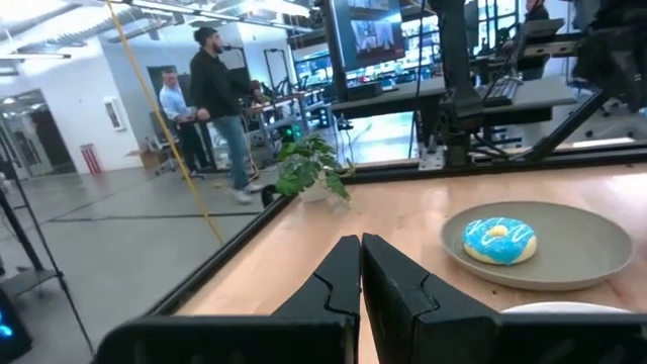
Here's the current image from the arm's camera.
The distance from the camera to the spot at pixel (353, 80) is 124 centimetres.
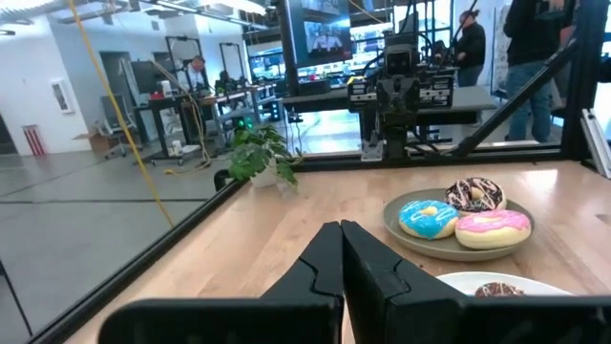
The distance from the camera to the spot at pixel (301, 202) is 62 centimetres.
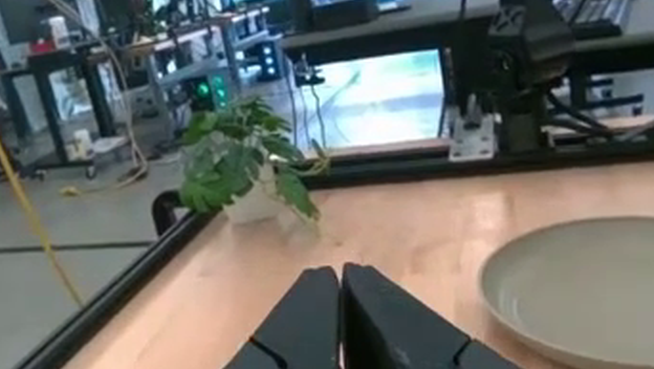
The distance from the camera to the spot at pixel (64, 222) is 313 centimetres.
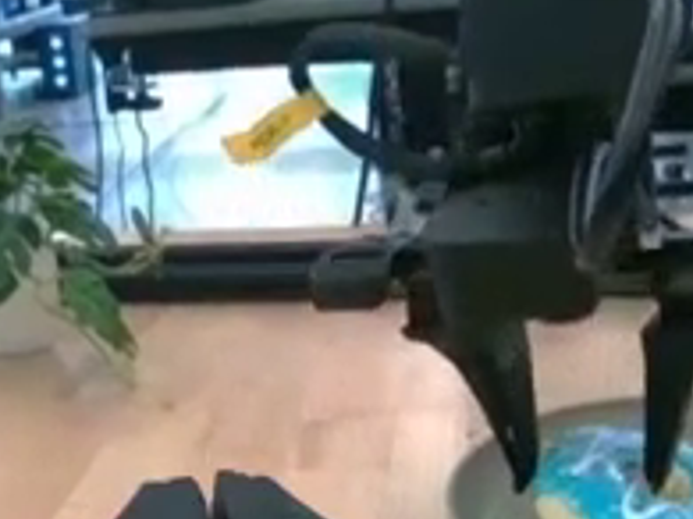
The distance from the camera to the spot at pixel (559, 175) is 38 centimetres.
